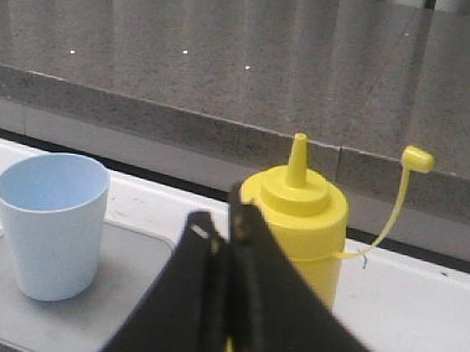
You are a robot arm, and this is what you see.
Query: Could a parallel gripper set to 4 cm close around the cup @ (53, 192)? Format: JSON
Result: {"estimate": false}
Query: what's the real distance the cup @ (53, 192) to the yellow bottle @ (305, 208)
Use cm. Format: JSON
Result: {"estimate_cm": 20.5}
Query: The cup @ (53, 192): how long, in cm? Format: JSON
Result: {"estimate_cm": 10.1}
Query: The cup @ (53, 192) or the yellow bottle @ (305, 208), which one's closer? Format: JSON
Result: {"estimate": "yellow bottle"}
